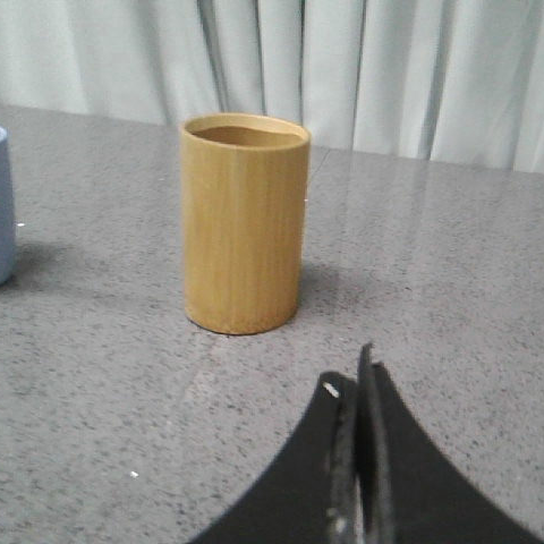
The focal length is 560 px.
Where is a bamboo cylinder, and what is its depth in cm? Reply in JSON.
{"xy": [243, 159], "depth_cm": 31.9}
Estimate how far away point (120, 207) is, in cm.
54.3
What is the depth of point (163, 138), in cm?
74.6
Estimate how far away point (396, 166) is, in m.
0.734
